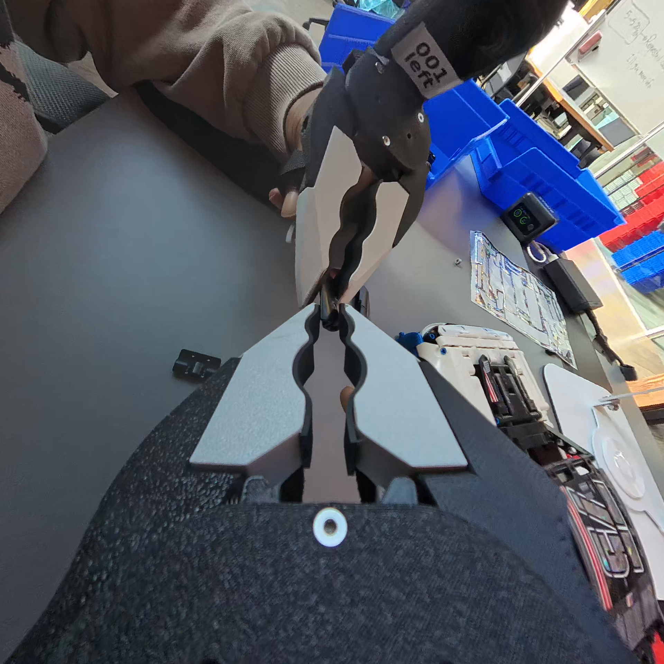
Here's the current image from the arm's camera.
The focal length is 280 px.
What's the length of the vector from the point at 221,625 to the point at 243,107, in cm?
30.1 centimeters
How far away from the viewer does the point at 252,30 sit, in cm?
19.7 centimeters
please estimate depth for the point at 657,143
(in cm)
339.8 centimeters
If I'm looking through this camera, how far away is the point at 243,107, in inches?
9.0 inches
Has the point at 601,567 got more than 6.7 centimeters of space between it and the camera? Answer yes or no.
Yes
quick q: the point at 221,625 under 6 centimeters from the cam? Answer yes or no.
Yes
